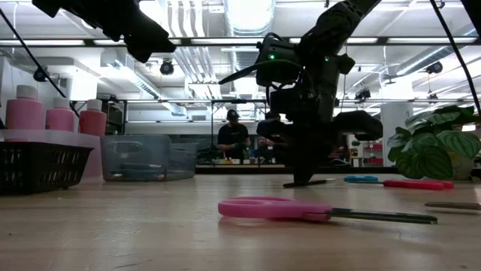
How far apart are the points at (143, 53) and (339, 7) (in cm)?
34.5
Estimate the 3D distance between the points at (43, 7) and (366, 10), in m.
0.502
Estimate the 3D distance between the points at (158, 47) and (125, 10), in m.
0.063
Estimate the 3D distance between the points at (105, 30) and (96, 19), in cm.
2.3
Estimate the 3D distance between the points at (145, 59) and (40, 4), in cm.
16.1
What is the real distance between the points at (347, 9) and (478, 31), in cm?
22.3
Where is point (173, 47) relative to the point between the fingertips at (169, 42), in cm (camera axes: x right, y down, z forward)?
0.2, 0.1, 1.7
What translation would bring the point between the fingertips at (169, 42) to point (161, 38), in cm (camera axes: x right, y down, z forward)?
-0.6, 0.2, -1.9
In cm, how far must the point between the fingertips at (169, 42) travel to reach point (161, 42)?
2.7
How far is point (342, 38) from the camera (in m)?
0.381
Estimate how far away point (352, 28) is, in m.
0.381
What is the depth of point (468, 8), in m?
0.405
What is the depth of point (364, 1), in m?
0.396
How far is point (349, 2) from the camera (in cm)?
39.8
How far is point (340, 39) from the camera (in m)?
0.381
